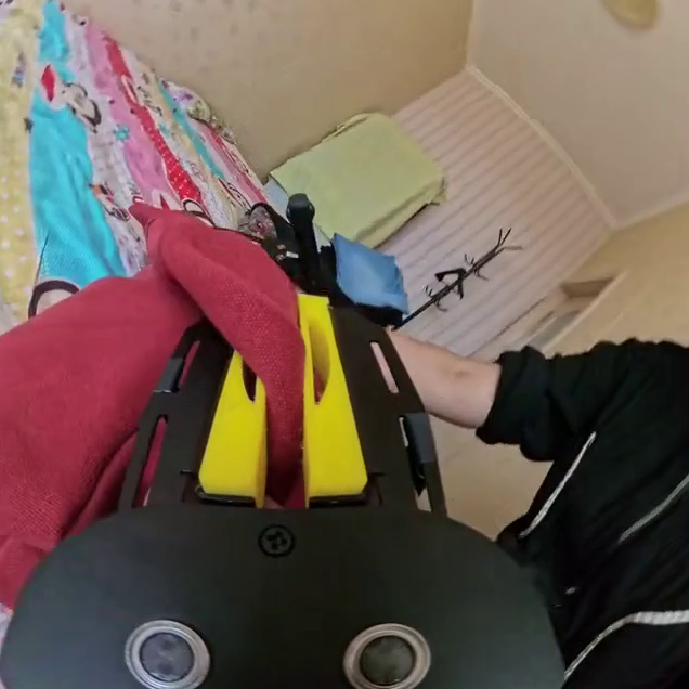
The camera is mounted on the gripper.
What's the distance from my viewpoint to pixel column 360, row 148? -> 222.7 cm
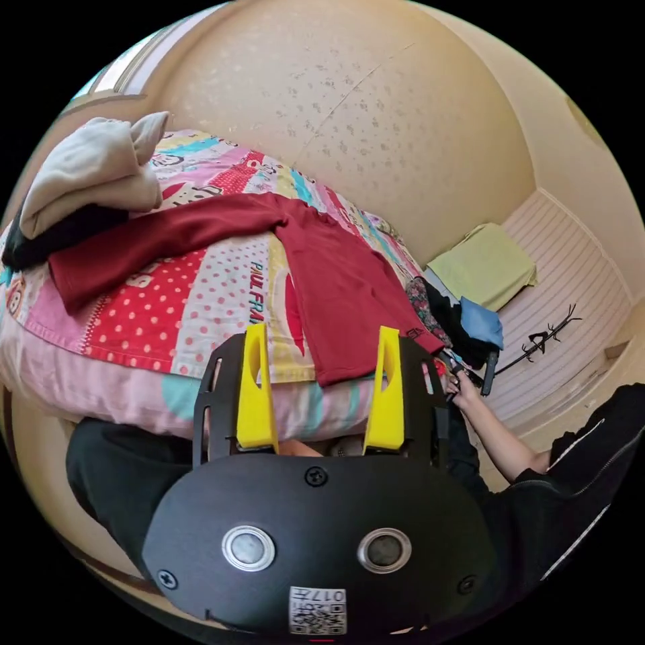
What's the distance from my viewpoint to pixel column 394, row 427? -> 6.6 cm
